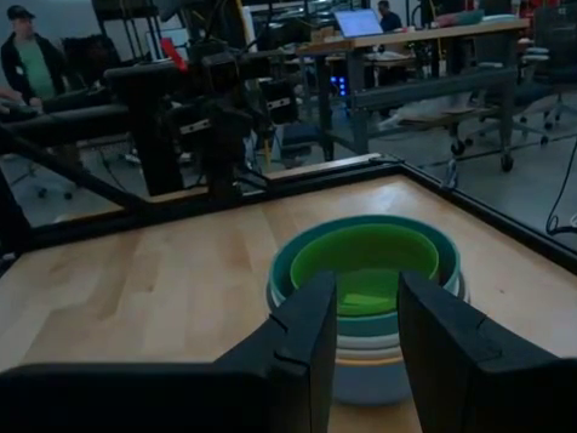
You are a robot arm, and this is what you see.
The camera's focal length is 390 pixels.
The image puts pixel x=35, y=277 at a depth of 624 mm.
In the real scene, pixel x=35, y=277 and pixel x=346, y=415 are separated by 536 mm, point to point.
Looking through the camera, pixel x=346, y=415 is about 309 mm away.
The camera is separated from pixel x=110, y=285 by 565 mm.
A straight line from pixel x=358, y=131 to pixel x=206, y=160 would be 1677 mm long.
The camera's distance to pixel x=206, y=160 comes out to 735 mm.
Of the pair pixel x=358, y=131 and pixel x=279, y=220, the one farther out is pixel x=358, y=131.
In this image, the depth of pixel x=347, y=41 is roughly 2066 mm.
